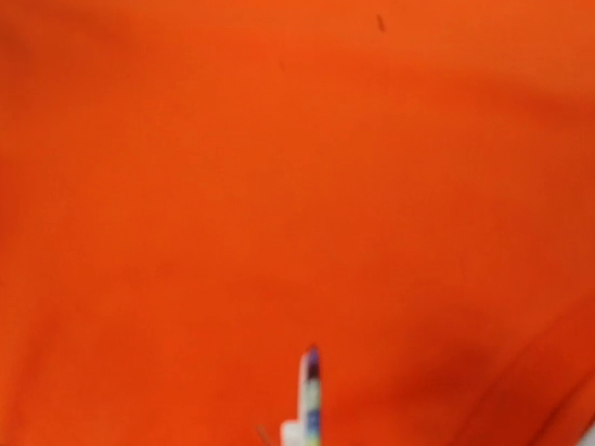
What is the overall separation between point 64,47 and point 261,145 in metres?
0.125

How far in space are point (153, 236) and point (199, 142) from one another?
1.63 inches

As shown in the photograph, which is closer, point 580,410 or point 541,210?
point 580,410

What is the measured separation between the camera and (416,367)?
0.158 meters

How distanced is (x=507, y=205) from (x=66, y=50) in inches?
8.29

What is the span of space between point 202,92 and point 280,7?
0.178ft

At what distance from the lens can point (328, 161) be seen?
0.196m

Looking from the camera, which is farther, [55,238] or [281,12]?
[281,12]

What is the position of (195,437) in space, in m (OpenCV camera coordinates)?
(-0.031, 0.066, 0.162)

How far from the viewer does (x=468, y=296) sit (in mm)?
165

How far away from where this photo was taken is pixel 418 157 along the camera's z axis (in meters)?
0.190

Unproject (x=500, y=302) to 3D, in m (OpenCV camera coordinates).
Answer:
(0.062, 0.024, 0.162)

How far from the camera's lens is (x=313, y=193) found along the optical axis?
191mm

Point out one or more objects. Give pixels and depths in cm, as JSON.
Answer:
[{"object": "brooch", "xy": [310, 412], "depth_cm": 9.0}]

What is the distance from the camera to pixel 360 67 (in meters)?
0.212

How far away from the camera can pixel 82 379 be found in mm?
177

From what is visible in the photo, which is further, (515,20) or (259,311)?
(515,20)

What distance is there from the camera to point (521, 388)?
0.149m
